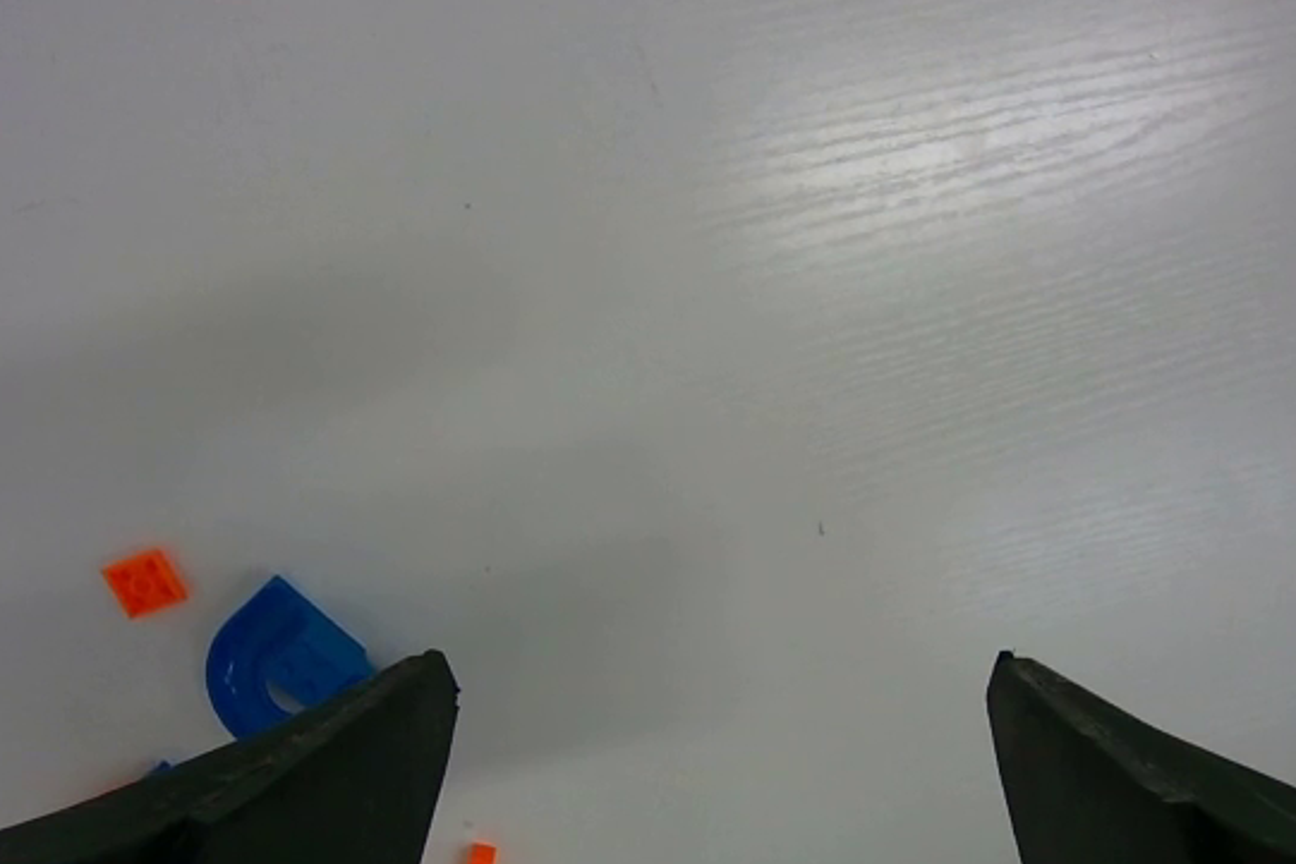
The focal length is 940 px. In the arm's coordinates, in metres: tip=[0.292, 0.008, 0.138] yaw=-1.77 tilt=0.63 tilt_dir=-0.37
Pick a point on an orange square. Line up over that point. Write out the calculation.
Orange square: pixel (144, 582)
Where the gripper would land: (680, 512)
Error right in the image ~ -0.150 m
Error up in the image ~ -0.014 m
Image right, in the arm's axes = (cos(yaw), sin(yaw)) = (cos(-1.77), sin(-1.77)) = (-0.198, -0.980)
Image up, in the arm's axes = (-sin(yaw), cos(yaw)) = (0.980, -0.198)
Move = error right * image right + error up * image up = -0.150 * (-0.198, -0.980) + (-0.014) * (0.980, -0.198) = (0.016, 0.150) m
Goal = tip + move = (0.292, 0.008) + (0.016, 0.150) = (0.308, 0.158) m
Length of the move = sqrt(0.016**2 + 0.150**2) = 0.151 m
Lined up before moving (within 0.02 m)? 0.151 >= 0.02, so no
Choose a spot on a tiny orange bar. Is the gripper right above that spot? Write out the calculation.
Tiny orange bar: pixel (480, 858)
Where the gripper would land: (680, 512)
Error right in the image ~ -0.067 m
Error up in the image ~ -0.111 m
Image right, in the arm's axes = (cos(yaw), sin(yaw)) = (cos(-1.77), sin(-1.77)) = (-0.198, -0.980)
Image up, in the arm's axes = (-sin(yaw), cos(yaw)) = (0.980, -0.198)
Move = error right * image right + error up * image up = -0.067 * (-0.198, -0.980) + (-0.111) * (0.980, -0.198) = (-0.096, 0.088) m
Goal = tip + move = (0.292, 0.008) + (-0.096, 0.088) = (0.196, 0.096) m
Length of the move = sqrt((-0.096)**2 + 0.088**2) = 0.130 m
Lined up (within 0.02 m)? 0.130 >= 0.02, so no
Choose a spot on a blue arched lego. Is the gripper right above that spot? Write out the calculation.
Blue arched lego: pixel (279, 642)
Where the gripper would land: (680, 512)
Error right in the image ~ -0.113 m
Error up in the image ~ -0.031 m
Image right, in the arm's axes = (cos(yaw), sin(yaw)) = (cos(-1.77), sin(-1.77)) = (-0.198, -0.980)
Image up, in the arm's axes = (-sin(yaw), cos(yaw)) = (0.980, -0.198)
Move = error right * image right + error up * image up = -0.113 * (-0.198, -0.980) + (-0.031) * (0.980, -0.198) = (-0.008, 0.117) m
Goal = tip + move = (0.292, 0.008) + (-0.008, 0.117) = (0.284, 0.125) m
Length of the move = sqrt((-0.008)**2 + 0.117**2) = 0.117 m
Lined up (within 0.02 m)? 0.117 >= 0.02, so no
